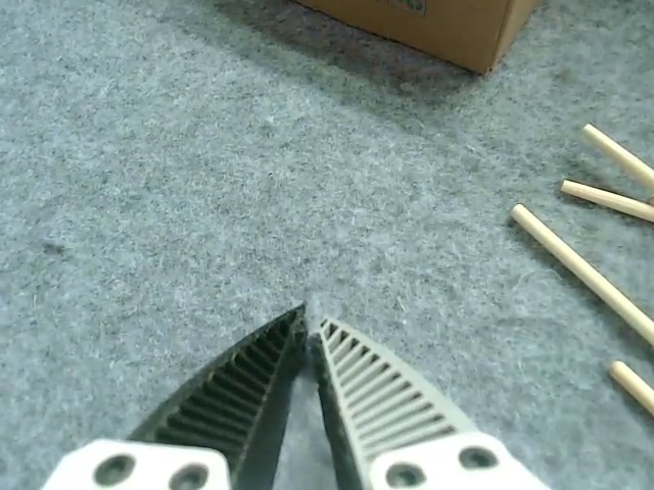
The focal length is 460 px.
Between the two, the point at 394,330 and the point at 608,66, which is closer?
the point at 394,330

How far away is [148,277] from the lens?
0.184m

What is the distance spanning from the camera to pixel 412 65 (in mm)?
214

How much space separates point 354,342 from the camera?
0.404ft

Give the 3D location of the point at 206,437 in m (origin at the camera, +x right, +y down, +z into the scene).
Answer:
(-0.023, 0.036, 0.087)

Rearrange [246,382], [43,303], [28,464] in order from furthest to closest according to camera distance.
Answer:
[43,303], [28,464], [246,382]

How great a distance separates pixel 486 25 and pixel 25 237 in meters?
0.210

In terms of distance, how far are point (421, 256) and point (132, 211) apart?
0.122 metres

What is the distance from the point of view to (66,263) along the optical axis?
189 millimetres

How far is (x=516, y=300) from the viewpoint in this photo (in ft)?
0.544

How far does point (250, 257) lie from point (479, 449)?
12.3cm

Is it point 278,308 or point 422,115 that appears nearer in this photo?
point 278,308

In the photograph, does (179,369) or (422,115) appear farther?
(422,115)

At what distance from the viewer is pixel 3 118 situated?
0.738ft

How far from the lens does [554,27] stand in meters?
0.215

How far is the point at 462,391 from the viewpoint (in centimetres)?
15.6

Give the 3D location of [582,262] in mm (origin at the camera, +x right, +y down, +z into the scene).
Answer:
(90, 6, 164)

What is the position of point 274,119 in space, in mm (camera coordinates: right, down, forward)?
(-24, -57, 209)

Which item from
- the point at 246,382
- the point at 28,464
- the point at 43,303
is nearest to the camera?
the point at 246,382

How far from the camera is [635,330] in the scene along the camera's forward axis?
0.519 ft

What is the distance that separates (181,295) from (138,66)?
4.93 inches

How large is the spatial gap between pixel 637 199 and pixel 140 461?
18.8 cm

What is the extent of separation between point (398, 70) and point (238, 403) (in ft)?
0.557
